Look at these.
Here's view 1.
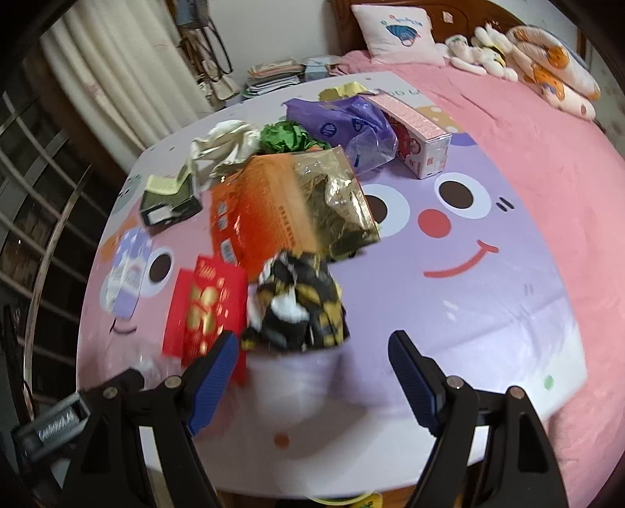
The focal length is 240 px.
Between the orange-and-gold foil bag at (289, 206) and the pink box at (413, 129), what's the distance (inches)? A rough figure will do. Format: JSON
{"estimate_in": 6}
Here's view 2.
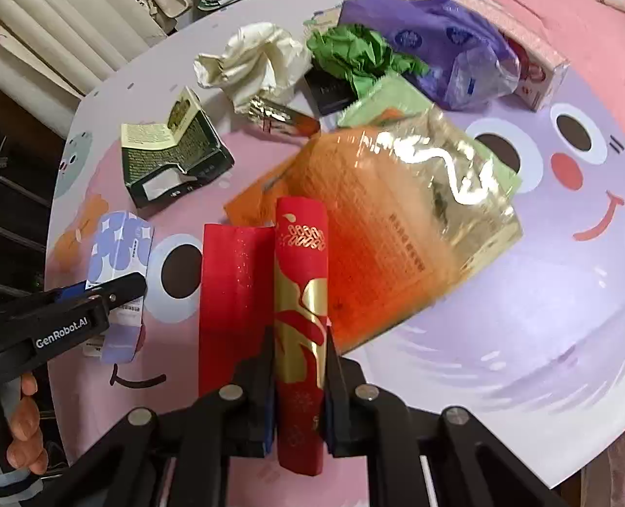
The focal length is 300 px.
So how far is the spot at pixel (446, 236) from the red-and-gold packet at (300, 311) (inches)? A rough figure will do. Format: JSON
{"estimate_in": 4}
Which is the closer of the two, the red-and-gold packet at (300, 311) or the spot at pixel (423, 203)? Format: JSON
{"estimate": "red-and-gold packet at (300, 311)"}
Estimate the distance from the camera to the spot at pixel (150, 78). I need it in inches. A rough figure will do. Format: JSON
{"estimate_in": 12}
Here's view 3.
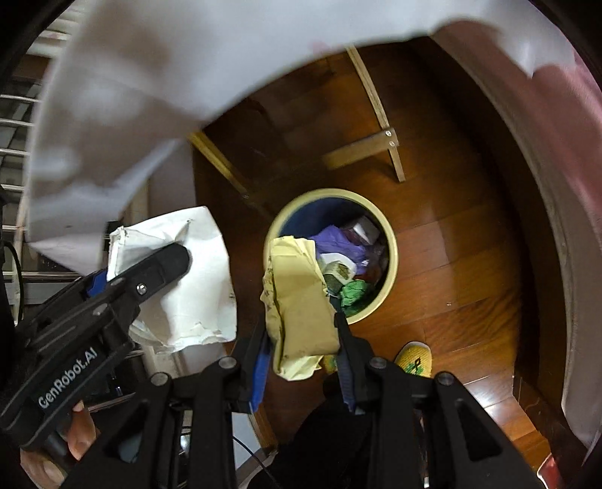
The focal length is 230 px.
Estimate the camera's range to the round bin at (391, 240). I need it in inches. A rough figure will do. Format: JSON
{"estimate_in": 13}
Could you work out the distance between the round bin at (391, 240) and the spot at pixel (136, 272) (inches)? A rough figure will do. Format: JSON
{"estimate_in": 13}
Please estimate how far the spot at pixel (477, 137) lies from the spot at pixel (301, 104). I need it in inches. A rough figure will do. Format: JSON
{"estimate_in": 24}
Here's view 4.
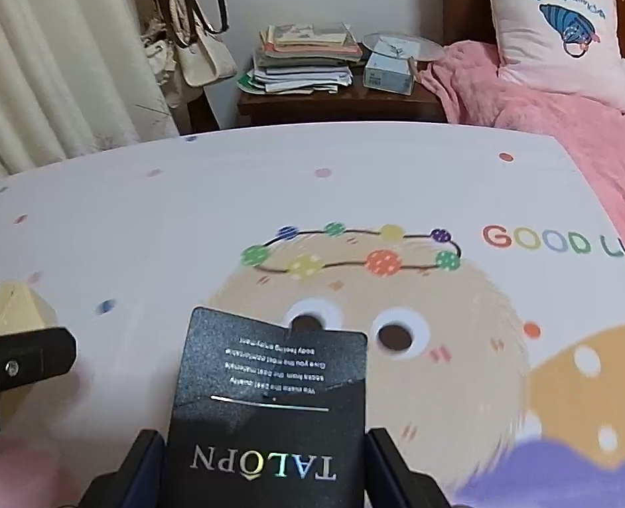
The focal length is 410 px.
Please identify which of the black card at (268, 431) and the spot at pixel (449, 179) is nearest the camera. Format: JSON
{"estimate": "black card at (268, 431)"}
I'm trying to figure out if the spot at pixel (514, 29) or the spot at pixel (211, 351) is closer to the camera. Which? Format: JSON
{"estimate": "spot at pixel (211, 351)"}
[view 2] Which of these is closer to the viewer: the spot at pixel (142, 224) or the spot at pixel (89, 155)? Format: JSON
{"estimate": "spot at pixel (142, 224)"}
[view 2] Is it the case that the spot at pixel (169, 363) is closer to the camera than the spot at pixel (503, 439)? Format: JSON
{"estimate": false}
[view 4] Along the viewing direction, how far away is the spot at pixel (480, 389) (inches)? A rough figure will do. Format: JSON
{"estimate_in": 7}
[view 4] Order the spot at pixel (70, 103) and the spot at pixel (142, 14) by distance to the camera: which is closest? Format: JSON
{"estimate": "spot at pixel (70, 103)"}
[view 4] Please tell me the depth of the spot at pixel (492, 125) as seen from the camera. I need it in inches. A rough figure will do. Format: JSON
{"estimate_in": 27}
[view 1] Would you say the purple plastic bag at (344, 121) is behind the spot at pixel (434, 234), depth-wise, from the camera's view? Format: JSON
{"estimate": true}
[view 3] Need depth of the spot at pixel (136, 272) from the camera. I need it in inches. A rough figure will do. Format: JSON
{"estimate_in": 4}
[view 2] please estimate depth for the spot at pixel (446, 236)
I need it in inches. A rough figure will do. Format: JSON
{"estimate_in": 6}
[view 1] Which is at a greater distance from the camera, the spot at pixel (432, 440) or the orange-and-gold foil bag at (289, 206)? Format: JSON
{"estimate": "orange-and-gold foil bag at (289, 206)"}
